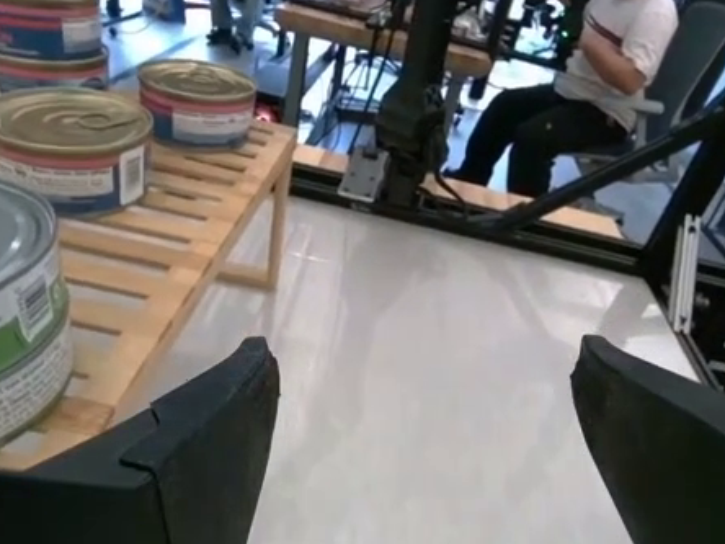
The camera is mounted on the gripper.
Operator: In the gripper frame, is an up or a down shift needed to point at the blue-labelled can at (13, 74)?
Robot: up
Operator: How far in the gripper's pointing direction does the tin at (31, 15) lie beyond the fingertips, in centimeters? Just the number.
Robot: 27.5
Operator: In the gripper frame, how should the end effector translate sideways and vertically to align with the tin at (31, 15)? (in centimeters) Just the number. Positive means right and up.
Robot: -23.2, 9.8
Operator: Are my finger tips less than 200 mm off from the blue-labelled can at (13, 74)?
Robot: no
